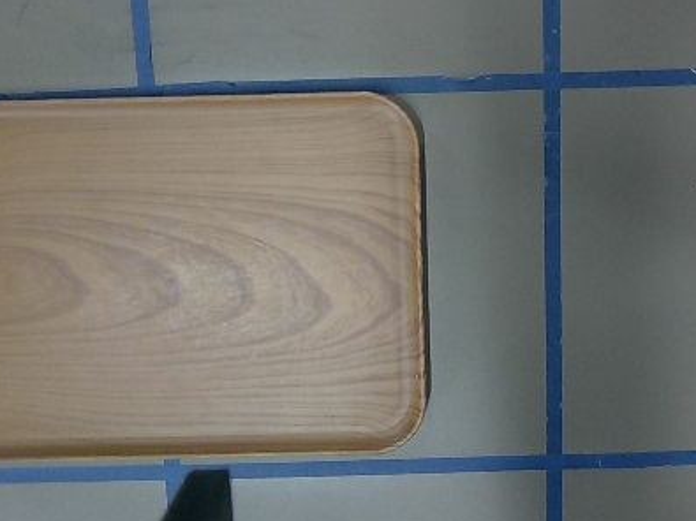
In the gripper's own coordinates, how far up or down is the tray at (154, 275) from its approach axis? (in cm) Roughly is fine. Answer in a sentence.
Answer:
The gripper's vertical error to the tray at (154, 275), expressed in its own frame, is 3 centimetres down.
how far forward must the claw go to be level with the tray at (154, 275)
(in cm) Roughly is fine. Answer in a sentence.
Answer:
Measured along the approach axis, the fingertips are short of the tray by 34 centimetres.
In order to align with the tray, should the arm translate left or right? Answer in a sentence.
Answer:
Measured against the claw, the tray lies left.
